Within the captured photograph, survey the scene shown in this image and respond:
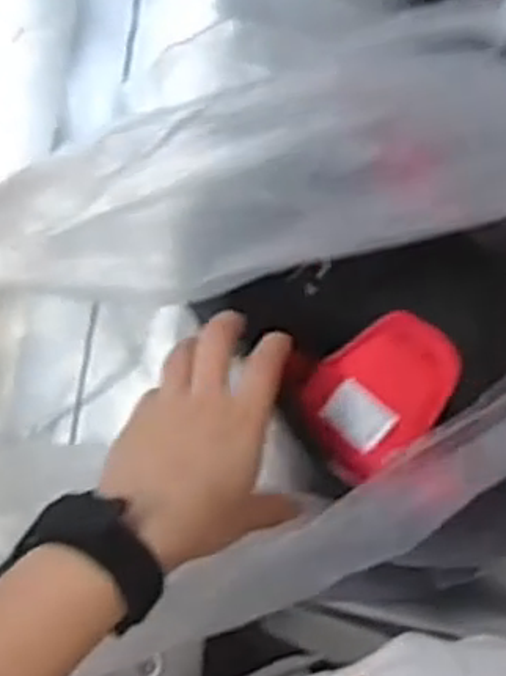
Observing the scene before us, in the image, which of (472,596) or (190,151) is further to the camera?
(472,596)

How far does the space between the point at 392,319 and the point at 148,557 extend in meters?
0.21

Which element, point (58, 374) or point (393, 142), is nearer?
point (393, 142)

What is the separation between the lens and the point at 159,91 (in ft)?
1.92

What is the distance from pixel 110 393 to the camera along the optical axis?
63.6 centimetres

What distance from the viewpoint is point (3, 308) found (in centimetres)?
66.0

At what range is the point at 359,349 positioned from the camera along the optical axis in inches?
21.63

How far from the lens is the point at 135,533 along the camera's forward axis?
409 mm

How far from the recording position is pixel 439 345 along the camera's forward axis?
21.16 inches

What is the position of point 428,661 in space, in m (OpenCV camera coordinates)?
(0.060, 0.110, 0.329)

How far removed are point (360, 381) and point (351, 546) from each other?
10.2 cm

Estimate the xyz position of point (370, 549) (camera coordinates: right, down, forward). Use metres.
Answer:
(0.059, 0.106, 0.489)

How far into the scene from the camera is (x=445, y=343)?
1.761 feet

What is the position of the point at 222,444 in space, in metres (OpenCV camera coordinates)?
(-0.015, 0.051, 0.469)

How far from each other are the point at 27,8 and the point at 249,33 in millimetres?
217

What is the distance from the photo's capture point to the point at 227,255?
1.805ft

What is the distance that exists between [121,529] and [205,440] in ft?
0.25

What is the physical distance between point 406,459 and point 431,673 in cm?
17.7

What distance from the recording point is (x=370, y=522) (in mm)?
484

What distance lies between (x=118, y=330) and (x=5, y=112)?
19.1cm

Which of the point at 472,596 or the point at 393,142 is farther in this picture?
the point at 472,596
